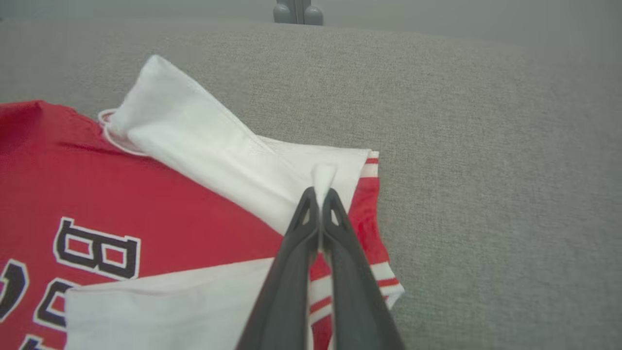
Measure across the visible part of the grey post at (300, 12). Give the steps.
True span ≈ 10.6 cm
Edge pixels: (273, 12), (321, 12)
Apparent span = 321 − 273 = 48 px
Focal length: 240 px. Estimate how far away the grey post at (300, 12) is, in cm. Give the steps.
Distance from the camera = focal length × true span / apparent span = 240 × 10.6 / 48 = 53.0 cm
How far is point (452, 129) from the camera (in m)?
0.182
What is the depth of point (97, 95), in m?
0.204
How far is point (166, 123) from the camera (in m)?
0.138
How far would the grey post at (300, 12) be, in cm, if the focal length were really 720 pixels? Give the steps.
Distance from the camera = focal length × true span / apparent span = 720 × 10.6 / 48 = 159.0 cm
